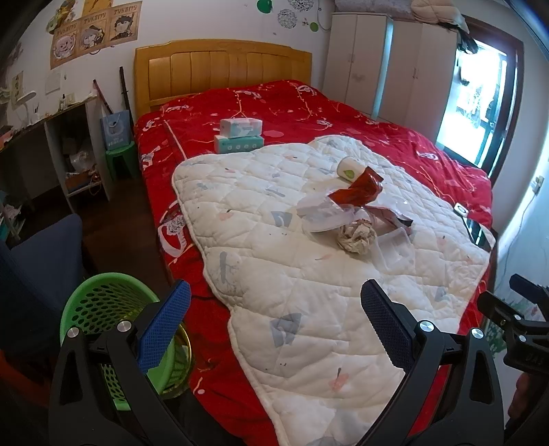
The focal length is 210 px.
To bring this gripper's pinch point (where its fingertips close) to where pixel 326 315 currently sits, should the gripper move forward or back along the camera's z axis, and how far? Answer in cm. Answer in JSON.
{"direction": "forward", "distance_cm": 11.3}

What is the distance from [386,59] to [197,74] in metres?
1.801

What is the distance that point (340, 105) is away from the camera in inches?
59.27

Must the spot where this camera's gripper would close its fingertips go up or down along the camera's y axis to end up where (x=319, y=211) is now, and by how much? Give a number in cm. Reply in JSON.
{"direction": "up", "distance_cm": 5.2}

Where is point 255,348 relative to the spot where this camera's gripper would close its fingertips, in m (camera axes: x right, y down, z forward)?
(-0.025, 0.118, 0.092)

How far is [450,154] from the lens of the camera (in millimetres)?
1660

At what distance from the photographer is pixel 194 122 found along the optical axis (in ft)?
2.919

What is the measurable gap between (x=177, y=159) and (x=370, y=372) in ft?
2.462

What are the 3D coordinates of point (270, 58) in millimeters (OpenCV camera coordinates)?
(-50, -1566, 1595)

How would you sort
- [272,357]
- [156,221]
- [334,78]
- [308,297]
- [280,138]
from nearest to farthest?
[272,357], [308,297], [156,221], [280,138], [334,78]

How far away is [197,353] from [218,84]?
1884 mm

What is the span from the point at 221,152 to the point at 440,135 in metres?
1.989

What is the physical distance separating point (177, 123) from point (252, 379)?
1038 millimetres

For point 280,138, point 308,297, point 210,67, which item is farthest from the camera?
point 210,67

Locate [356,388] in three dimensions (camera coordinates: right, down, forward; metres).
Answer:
(0.092, 0.190, 0.171)

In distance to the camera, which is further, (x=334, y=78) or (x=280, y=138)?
(x=334, y=78)

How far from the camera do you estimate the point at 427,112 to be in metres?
1.378

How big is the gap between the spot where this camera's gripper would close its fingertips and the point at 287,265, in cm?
16.7

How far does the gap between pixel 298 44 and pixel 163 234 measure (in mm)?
2351

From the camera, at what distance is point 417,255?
1.091 feet

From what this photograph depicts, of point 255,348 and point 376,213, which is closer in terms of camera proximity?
point 255,348

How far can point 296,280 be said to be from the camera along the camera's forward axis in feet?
0.912

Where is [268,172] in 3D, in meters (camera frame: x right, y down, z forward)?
(-0.020, -0.125, 0.533)

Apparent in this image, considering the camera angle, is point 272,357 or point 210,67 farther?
point 210,67

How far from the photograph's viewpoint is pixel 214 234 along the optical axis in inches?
13.58

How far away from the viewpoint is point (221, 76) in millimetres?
1465

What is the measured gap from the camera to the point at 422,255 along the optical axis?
33.1 cm
